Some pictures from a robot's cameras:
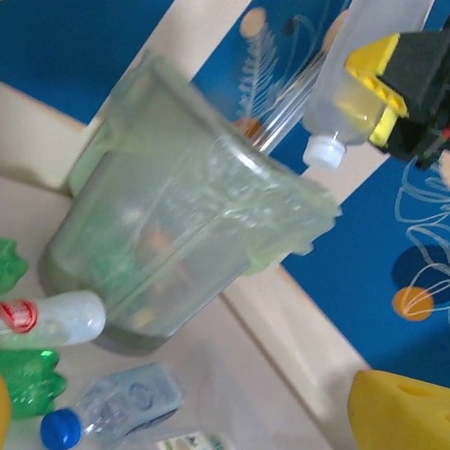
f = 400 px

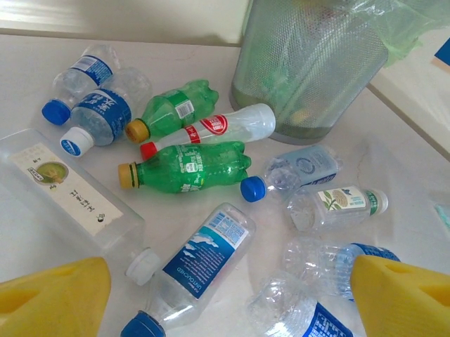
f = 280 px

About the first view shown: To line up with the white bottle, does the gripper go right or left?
Left.

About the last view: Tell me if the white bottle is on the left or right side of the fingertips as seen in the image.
Left.

